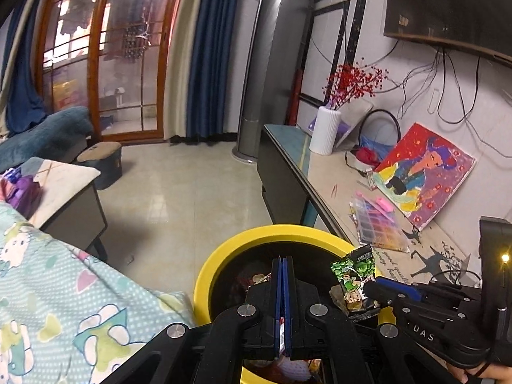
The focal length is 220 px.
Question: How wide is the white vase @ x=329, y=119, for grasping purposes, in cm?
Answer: 9.5

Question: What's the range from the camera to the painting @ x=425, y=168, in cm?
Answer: 60.6

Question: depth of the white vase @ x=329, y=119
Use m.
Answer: 0.814

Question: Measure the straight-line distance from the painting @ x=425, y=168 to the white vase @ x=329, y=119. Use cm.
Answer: 41.6

